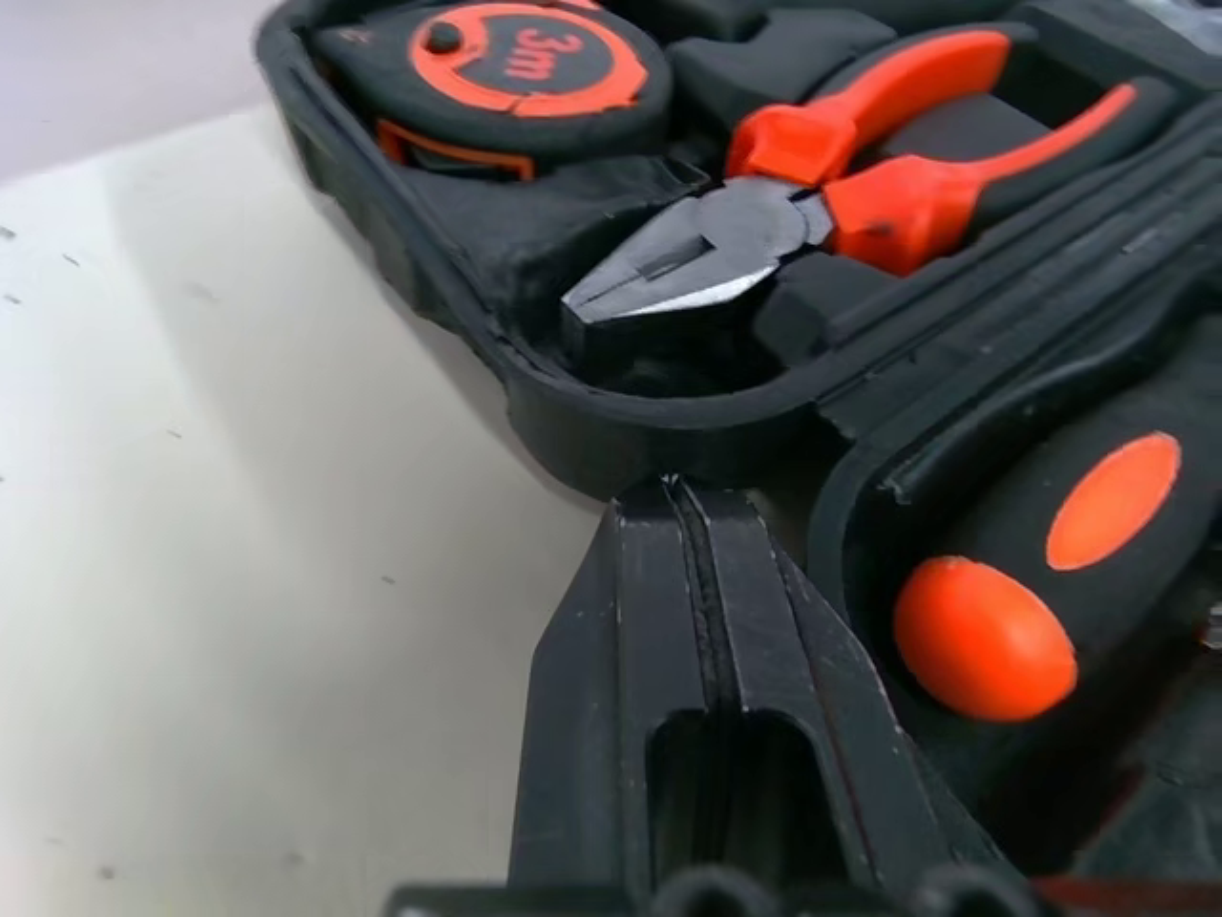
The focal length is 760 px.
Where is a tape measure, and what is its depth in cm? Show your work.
Location: (524, 90)
Edge pixels: (349, 93), (672, 87)
Span in the image = sqrt((672 - 349)**2 + (93 - 87)**2) = 323 px
Physical span ~ 5.7 cm
Distance = focal length * physical span / span in the image = 760 * 5.7 / 323 = 13.4 cm
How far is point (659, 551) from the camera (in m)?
0.076
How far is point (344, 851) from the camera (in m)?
0.087
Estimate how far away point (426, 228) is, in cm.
10.9
